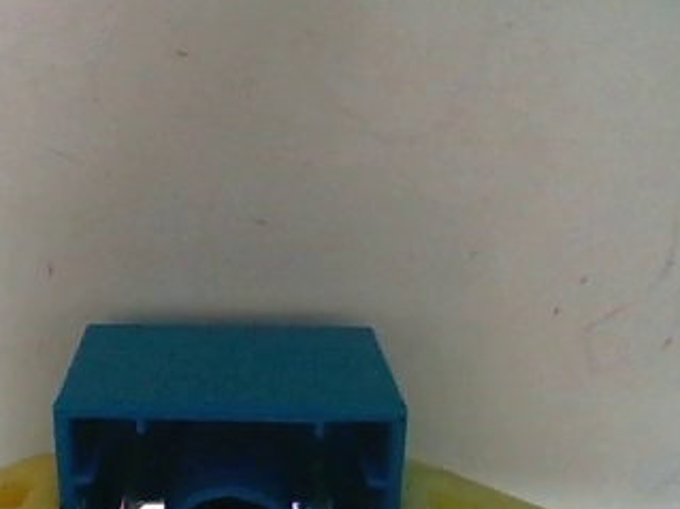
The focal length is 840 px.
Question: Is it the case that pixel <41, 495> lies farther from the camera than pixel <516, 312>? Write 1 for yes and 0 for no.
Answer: 0

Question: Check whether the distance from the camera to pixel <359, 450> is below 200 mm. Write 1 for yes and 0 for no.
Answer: 1

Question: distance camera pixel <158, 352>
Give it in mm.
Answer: 86

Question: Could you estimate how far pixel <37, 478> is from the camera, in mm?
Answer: 83

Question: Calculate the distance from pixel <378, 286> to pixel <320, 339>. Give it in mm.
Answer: 10

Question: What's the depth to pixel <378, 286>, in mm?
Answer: 97

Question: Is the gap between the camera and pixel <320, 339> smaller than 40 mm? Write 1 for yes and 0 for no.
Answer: 0

